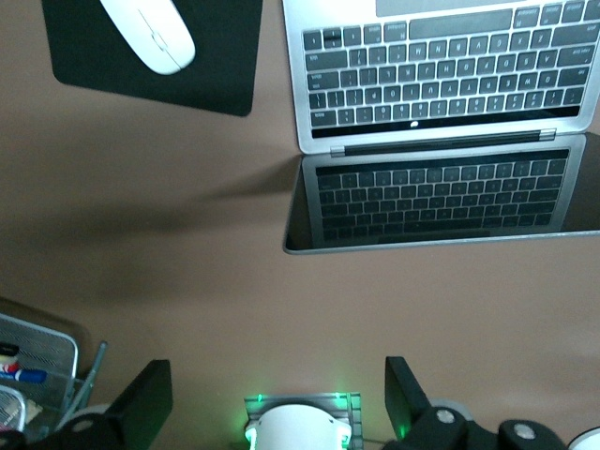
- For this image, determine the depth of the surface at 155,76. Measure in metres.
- Approx. 0.371 m.
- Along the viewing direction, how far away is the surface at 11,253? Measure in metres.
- Approx. 0.486 m.
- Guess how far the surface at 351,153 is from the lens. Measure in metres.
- Approx. 0.396 m.
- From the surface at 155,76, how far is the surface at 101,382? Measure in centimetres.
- Approx. 51.4 cm.
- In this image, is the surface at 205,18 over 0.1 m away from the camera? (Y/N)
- Y.
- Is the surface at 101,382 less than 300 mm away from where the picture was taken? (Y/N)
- N.
